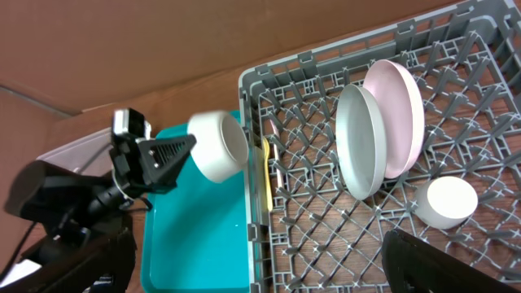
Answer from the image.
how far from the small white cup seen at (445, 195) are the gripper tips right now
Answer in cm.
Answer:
Approximately 36.9 centimetres.
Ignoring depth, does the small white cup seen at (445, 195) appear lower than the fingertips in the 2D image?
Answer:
No.
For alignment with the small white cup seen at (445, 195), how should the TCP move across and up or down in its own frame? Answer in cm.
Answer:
Right 25.5 centimetres / down 14.1 centimetres.
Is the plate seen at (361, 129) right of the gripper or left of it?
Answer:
Right.
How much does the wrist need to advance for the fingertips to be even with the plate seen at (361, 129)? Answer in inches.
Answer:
Approximately 13.4 inches.
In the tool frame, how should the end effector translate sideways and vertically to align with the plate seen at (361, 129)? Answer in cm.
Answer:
Right 16.9 centimetres / down 8.7 centimetres.
